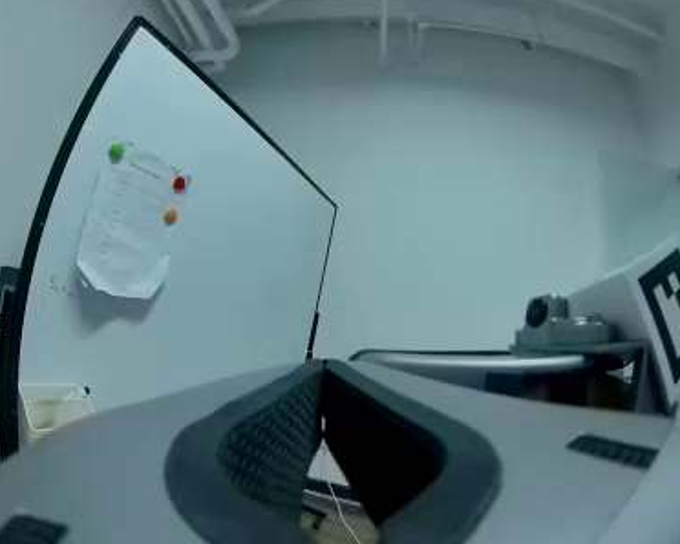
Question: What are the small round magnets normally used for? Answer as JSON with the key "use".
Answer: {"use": "holding paper on a magnetic board"}

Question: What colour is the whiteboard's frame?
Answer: Black

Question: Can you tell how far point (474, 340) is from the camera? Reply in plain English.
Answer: The depth is 1.49 meters.

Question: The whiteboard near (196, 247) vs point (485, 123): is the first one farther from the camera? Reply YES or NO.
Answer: NO

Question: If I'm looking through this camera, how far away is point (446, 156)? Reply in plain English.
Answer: Somewhere near 1.59 meters.

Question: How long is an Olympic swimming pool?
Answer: 50 metres

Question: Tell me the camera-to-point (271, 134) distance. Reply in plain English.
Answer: It's 1.70 meters away.

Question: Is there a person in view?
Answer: No, there is nobody in view.

